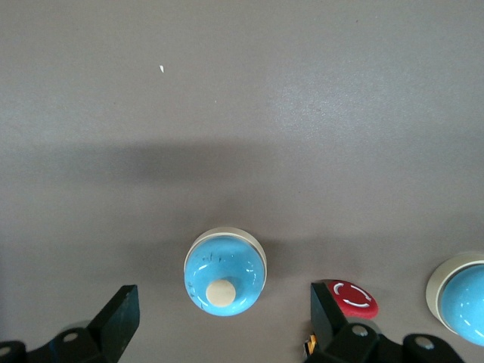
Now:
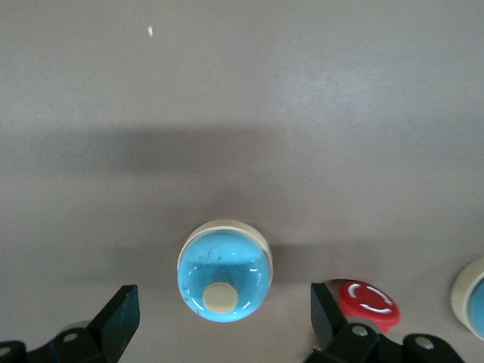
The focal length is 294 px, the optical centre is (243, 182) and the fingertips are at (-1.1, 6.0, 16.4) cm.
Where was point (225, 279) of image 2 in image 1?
[225, 278]
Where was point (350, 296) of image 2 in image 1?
[335, 293]
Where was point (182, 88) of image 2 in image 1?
[188, 114]
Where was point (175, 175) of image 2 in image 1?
[182, 188]
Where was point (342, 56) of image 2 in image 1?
[323, 87]
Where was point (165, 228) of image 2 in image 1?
[174, 233]
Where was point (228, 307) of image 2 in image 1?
[227, 302]
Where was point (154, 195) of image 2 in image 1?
[164, 205]
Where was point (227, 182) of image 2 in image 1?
[227, 194]
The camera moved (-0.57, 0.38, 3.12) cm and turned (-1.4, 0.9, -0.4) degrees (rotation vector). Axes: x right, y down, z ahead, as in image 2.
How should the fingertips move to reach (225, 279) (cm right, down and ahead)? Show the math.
Match in image 1: (225, 278)
Lens distortion: small
Corrected for the turn = (225, 278) rotated by (1.4, -0.9, 0.4) degrees = (220, 270)
Disparity in y = 270 - 279 = -9 px, too small to triangulate
Depth ≈ 16.9 cm
Right of the camera = (x - centre x) · depth / focal length = (225 - 243) · 16.9 / 294 = -1.0 cm
Down from the camera = (y - centre y) · depth / focal length = (279 - 182) · 16.9 / 294 = 5.6 cm
From the fingertips = (right, down, depth) - fingertips = (-1.0, 5.6, 16.9) - (-1.1, 6.0, 16.4) = (0.1, -0.4, 0.5) cm
Would closing now pinch that exact spot? maybe
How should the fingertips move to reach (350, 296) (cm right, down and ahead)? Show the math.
Match in image 1: (335, 293)
Lens distortion: small
Corrected for the turn = (335, 293) rotated by (1.4, -0.9, 0.4) degrees = (328, 285)
Disparity in x = 328 - 350 = -22 px
Pixels from centre = 328 - 243 = 85 px
Depth = (focal length · move right - pixels from centre · move ahead) / disparity = (294 · (-0.57) - 85 · 3.12) / (-22) = (-167.58 - 265.2) / (-22) = -432.78 / (-22) = 19.7 cm
Right of the camera = (x - centre x) · depth / focal length = (350 - 243) · 19.7 / 294 = 7.2 cm
Down from the camera = (y - centre y) · depth / focal length = (296 - 182) · 19.7 / 294 = 7.6 cm
From the fingertips = (right, down, depth) - fingertips = (7.2, 7.6, 19.7) - (-1.1, 6.0, 16.4) = (8.3, 1.6, 3.3) cm
Would closing now pinch that exact spot? no
